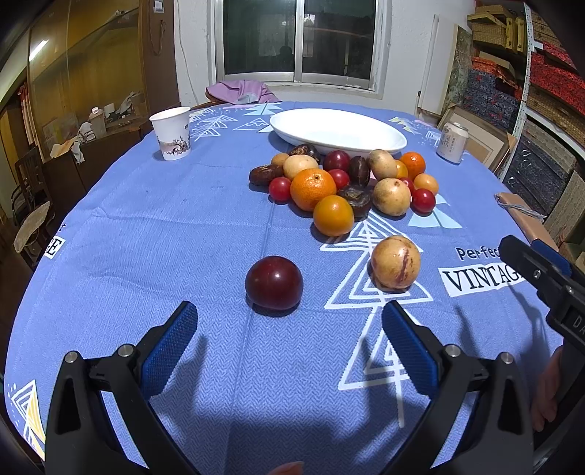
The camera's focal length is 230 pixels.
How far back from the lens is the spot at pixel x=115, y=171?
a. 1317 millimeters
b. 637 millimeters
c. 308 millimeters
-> c. 308 millimeters
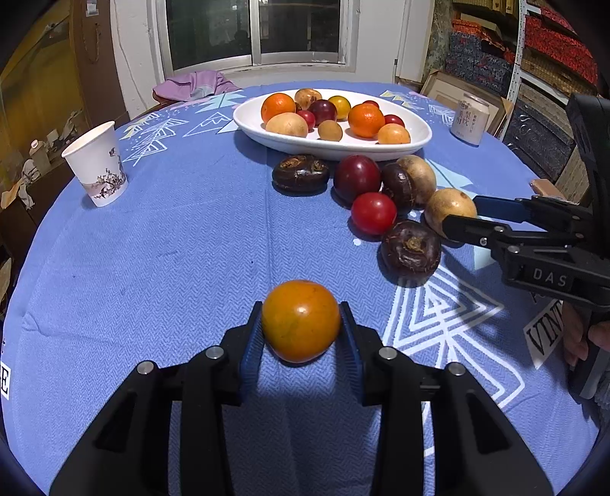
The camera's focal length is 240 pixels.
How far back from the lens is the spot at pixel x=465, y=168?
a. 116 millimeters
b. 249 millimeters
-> b. 249 millimeters
